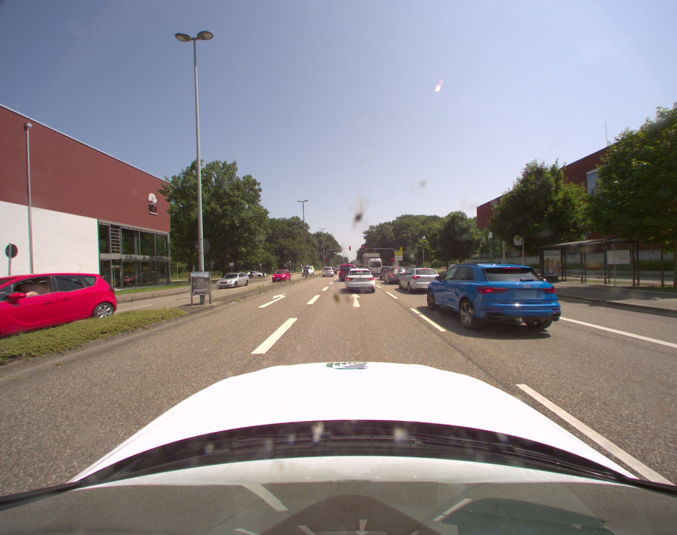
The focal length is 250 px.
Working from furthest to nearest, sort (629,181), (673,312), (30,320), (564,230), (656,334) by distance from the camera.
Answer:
(564,230), (629,181), (673,312), (30,320), (656,334)

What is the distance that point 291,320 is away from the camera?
729 cm

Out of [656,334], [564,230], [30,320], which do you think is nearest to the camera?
[656,334]

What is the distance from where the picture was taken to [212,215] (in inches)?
1148

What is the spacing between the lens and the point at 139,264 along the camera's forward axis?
30.5 meters

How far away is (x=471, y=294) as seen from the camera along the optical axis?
5929 millimetres

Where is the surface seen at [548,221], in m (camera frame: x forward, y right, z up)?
(16.54, 13.43, 2.87)

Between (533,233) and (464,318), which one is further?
(533,233)

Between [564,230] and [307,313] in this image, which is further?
[564,230]

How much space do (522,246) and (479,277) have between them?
54.4 ft

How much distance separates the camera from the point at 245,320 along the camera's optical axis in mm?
7260

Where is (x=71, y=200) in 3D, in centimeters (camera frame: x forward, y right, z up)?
(2328, -2496, 596)

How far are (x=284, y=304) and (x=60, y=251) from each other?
25.5 meters

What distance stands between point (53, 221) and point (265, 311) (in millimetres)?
26296

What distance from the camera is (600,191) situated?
1346 centimetres

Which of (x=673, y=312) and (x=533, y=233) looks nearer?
(x=673, y=312)

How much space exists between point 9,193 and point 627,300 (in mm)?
36954

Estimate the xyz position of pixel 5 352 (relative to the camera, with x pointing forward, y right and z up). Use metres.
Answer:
(3.77, -5.02, -1.27)

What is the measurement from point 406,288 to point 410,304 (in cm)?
740

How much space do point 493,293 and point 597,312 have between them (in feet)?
17.9

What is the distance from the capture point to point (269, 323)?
22.8 ft

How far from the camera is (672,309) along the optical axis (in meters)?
7.33

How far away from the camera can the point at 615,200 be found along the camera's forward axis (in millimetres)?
12658
